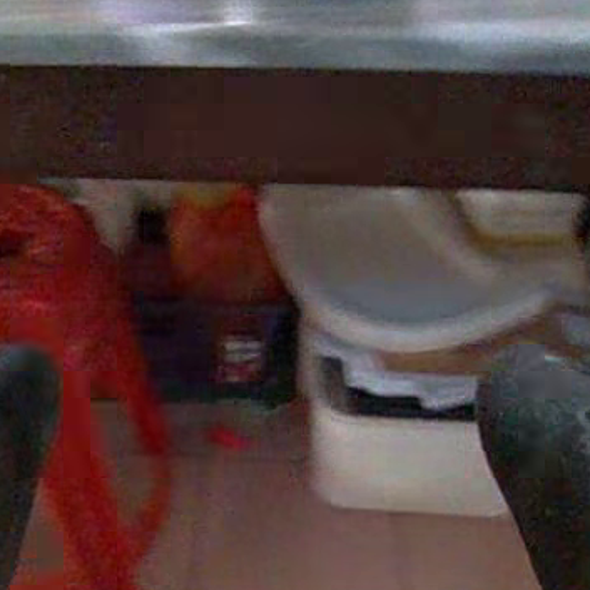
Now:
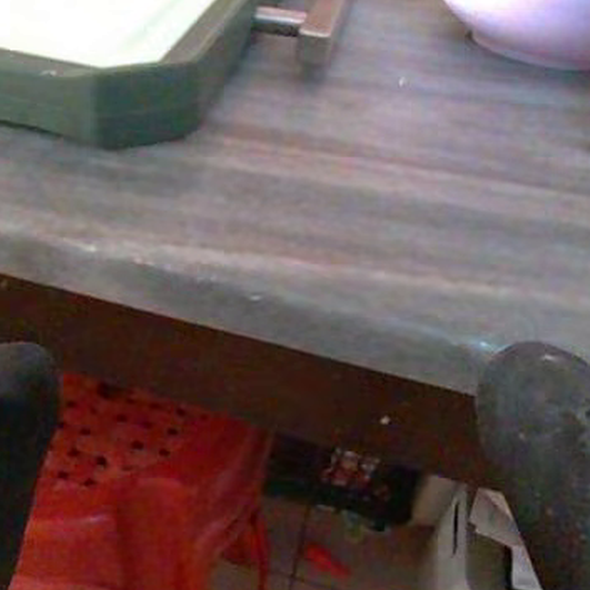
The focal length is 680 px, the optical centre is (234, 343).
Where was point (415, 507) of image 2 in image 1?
[299, 385]
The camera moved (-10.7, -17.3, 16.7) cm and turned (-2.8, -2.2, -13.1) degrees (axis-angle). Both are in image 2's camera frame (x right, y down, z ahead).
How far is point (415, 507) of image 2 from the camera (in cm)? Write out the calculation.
Same point in image 1: (299, 385)
Lens distortion: small
With the camera's turn undone = (299, 385) rotated by (2.8, 2.2, 13.1) degrees = (318, 369)
Disparity in y = 369 - 507 = -138 px
Pixels from centre = 369 - 343 = 26 px
Depth = (focal length * move down - pixels from centre * move ahead) / disparity = (680 * (-17.3) - 26 * 16.7) / (-138) = (-11764 - 434.2) / (-138) = -12198.2 / (-138) = 88.4 cm
